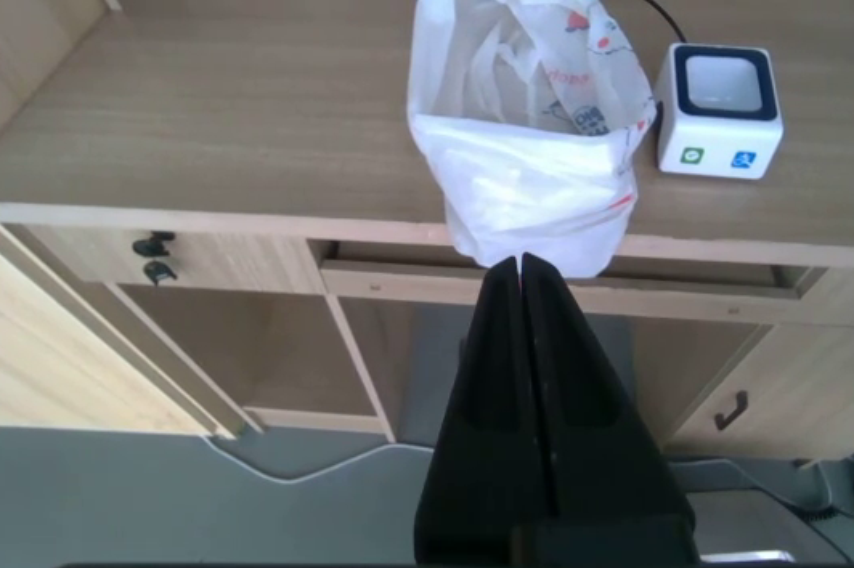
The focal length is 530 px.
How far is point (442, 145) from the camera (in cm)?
37.5
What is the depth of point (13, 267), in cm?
53.2
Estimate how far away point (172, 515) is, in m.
0.96
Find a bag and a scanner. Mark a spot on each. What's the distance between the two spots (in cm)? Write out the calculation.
Bag: at (524, 143), depth ≈ 34.9 cm
Scanner: at (724, 108), depth ≈ 43.7 cm
Gap in the image plane ≈ 18.8 cm
Depth gap = 43.7 − 34.9 = 8.8 cm
Straight-line distance = √(gap in the image plane² + depth gap²) = √(18.8² + 8.8²) = 20.8 cm
